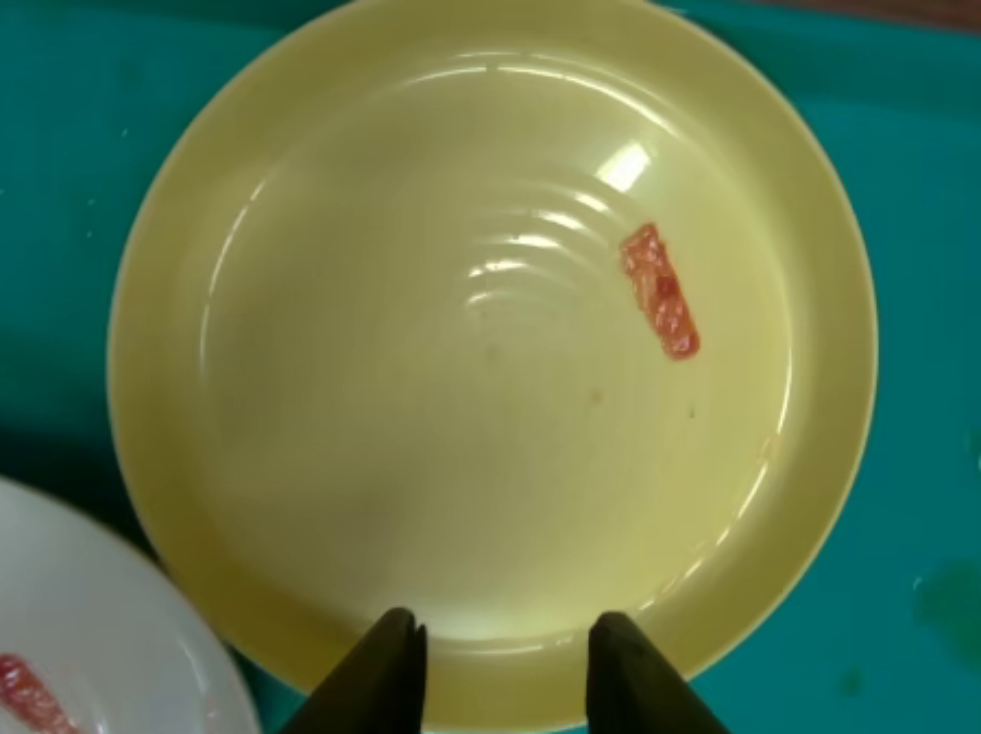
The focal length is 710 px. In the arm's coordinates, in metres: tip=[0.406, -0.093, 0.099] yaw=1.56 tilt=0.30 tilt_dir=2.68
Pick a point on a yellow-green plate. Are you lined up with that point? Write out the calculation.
Yellow-green plate: at (461, 393)
Where the gripper would land: (455, 445)
Offset right in the image ≈ 0.002 m
Offset up in the image ≈ 0.015 m
Image right, in the arm's axes = (cos(yaw), sin(yaw)) = (cos(1.56), sin(1.56)) = (0.011, 1.000)
Image up, in the arm's axes = (-sin(yaw), cos(yaw)) = (-1.000, 0.011)
Move = offset right * image right + offset up * image up = 0.002 * (0.011, 1.000) + 0.015 * (-1.000, 0.011) = (-0.015, 0.002) m
Target = tip + move = (0.406, -0.093) + (-0.015, 0.002) = (0.391, -0.091) m
Distance to move = sqrt((-0.015)^2 + 0.002^2) = 0.015 m
Lined up (within 0.02 m)? 0.015 < 0.02, so yes
